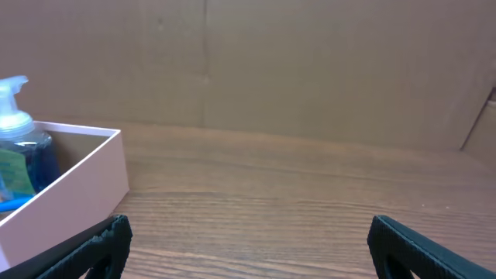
the bottle at (29, 170) sideways correction ... Left by 27 centimeters
the white cap left-right relation to gripper ... Left
